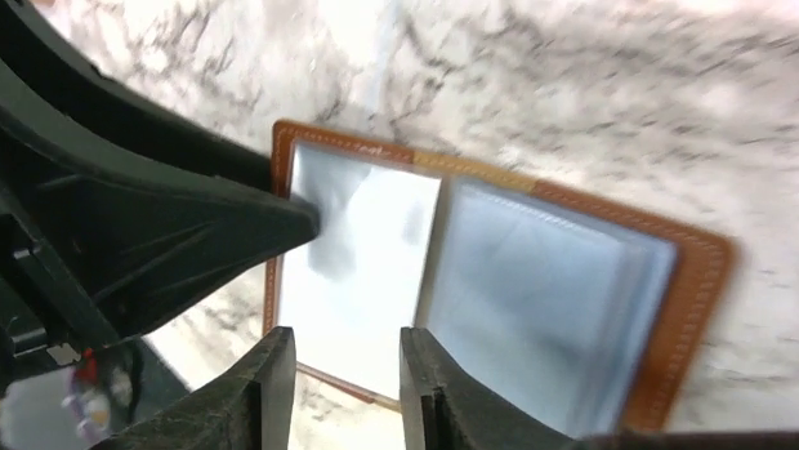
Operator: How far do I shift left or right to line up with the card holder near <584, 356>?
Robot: Right: 6.8cm
